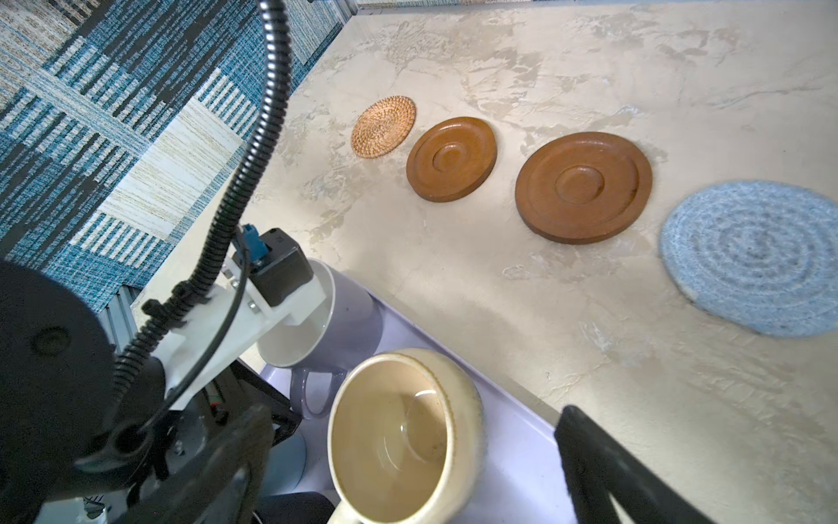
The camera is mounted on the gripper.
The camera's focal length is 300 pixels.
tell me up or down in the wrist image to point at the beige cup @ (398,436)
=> down
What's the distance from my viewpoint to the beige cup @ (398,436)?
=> 23.9 centimetres
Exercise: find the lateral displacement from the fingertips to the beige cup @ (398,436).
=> 1.0 centimetres to the left
